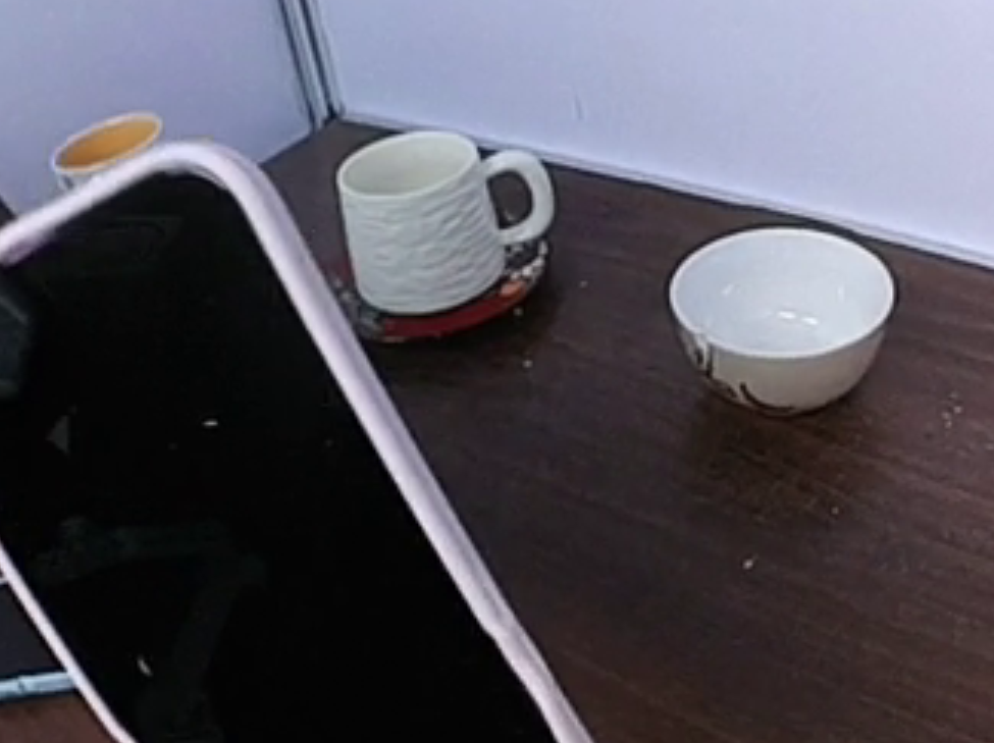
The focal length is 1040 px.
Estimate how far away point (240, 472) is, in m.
0.158
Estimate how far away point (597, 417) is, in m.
0.568
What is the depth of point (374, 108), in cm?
97.4
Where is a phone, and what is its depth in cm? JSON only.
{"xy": [221, 527], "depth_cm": 15.9}
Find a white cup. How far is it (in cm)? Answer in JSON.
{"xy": [423, 236], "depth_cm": 62.4}
